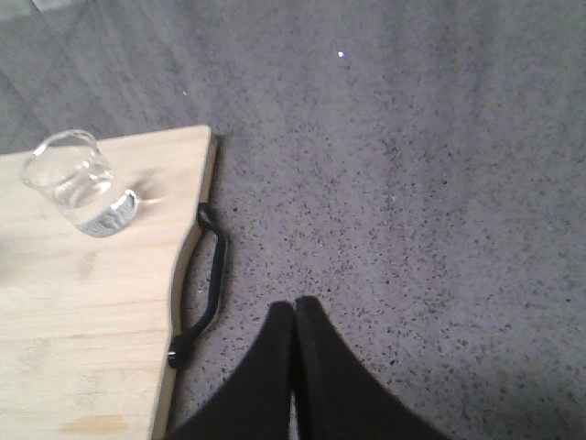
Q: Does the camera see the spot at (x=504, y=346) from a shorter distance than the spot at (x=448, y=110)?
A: yep
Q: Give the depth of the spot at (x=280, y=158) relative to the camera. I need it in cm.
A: 35.0 centimetres
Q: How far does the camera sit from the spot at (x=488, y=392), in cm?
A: 22.1 centimetres
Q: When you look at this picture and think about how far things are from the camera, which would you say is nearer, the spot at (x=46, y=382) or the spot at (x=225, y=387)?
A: the spot at (x=225, y=387)
